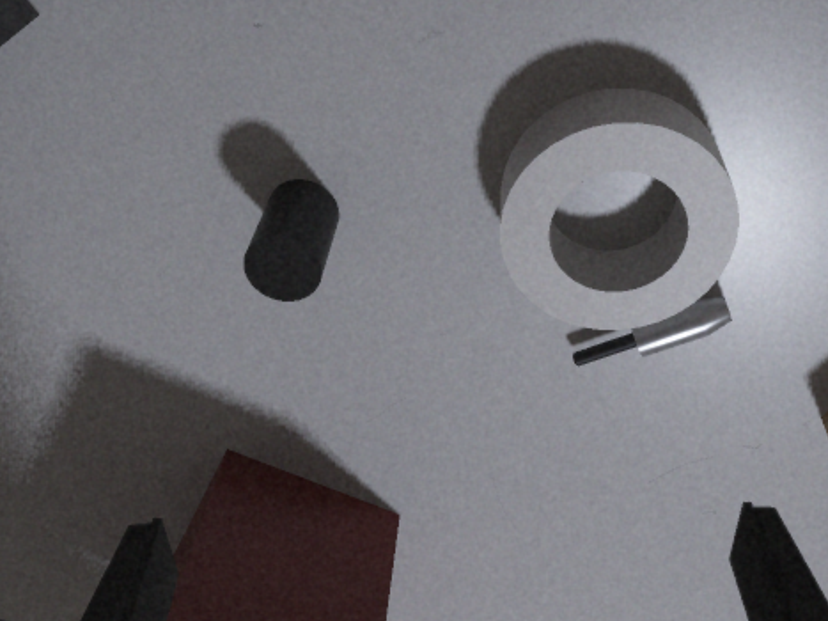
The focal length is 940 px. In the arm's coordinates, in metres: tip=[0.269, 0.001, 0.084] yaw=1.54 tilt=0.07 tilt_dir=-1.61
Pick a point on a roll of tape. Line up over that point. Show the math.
Roll of tape: pixel (644, 267)
Spot straight below the gripper: (482, 133)
Gap right in the picture ≈ 0.040 m
Gap up in the picture ≈ -0.030 m
Picture right, in the arm's axes = (cos(yaw), sin(yaw)) = (cos(1.54), sin(1.54)) = (0.031, 1.000)
Picture up, in the arm's axes = (-sin(yaw), cos(yaw)) = (-1.000, 0.031)
Move = gap right * picture right + gap up * picture up = 0.040 * (0.031, 1.000) + (-0.030) * (-1.000, 0.031) = (0.031, 0.039) m
Goal = tip + move = (0.269, 0.001) + (0.031, 0.039) = (0.300, 0.040) m
Length of the move = sqrt(0.031^2 + 0.039^2) = 0.050 m
Lined up to begin with (within 0.02 m)? 0.050 >= 0.02, so no
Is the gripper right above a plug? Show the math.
Plug: pixel (665, 332)
Spot straight below the gripper: (482, 133)
Gap right in the picture ≈ 0.048 m
Gap up in the picture ≈ -0.051 m
Picture right, in the arm's axes = (cos(yaw), sin(yaw)) = (cos(1.54), sin(1.54)) = (0.031, 1.000)
Picture up, in the arm's axes = (-sin(yaw), cos(yaw)) = (-1.000, 0.031)
Move = gap right * picture right + gap up * picture up = 0.048 * (0.031, 1.000) + (-0.051) * (-1.000, 0.031) = (0.052, 0.046) m
Goal = tip + move = (0.269, 0.001) + (0.052, 0.046) = (0.321, 0.047) m
Length of the move = sqrt(0.052^2 + 0.046^2) = 0.069 m
Lined up (within 0.02 m)? 0.069 >= 0.02, so no
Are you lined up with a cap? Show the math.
Cap: pixel (291, 242)
Spot straight below the gripper: (482, 133)
Gap right in the picture ≈ -0.043 m
Gap up in the picture ≈ -0.014 m
Picture right, in the arm's axes = (cos(yaw), sin(yaw)) = (cos(1.54), sin(1.54)) = (0.031, 1.000)
Picture up, in the arm's axes = (-sin(yaw), cos(yaw)) = (-1.000, 0.031)
Move = gap right * picture right + gap up * picture up = -0.043 * (0.031, 1.000) + (-0.014) * (-1.000, 0.031) = (0.013, -0.043) m
Goal = tip + move = (0.269, 0.001) + (0.013, -0.043) = (0.282, -0.042) m
Length of the move = sqrt(0.013^2 + (-0.043)^2) = 0.045 m
Lined up (within 0.02 m)? 0.045 >= 0.02, so no
